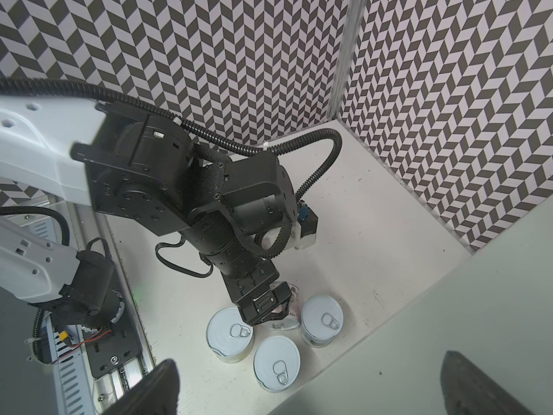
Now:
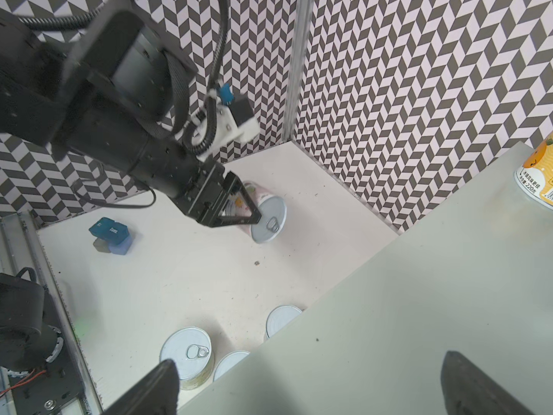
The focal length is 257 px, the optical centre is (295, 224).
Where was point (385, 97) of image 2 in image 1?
[439, 94]
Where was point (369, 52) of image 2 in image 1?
[427, 45]
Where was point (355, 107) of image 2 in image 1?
[405, 100]
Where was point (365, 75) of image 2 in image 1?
[419, 69]
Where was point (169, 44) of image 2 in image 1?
moved
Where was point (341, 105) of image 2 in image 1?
[391, 97]
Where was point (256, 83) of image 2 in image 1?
[303, 74]
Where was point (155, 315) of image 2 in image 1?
[201, 294]
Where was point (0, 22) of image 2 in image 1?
moved
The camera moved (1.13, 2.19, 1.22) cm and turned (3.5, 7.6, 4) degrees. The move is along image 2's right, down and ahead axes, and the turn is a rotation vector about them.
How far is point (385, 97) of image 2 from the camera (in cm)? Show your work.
Same point in image 1: (439, 94)
Lens distortion: small, but non-square pixels can throw off triangulation
Estimated depth: about 61.2 cm
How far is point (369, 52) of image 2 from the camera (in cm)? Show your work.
Same point in image 1: (427, 45)
Lens distortion: small, but non-square pixels can throw off triangulation
Estimated depth: about 60.3 cm
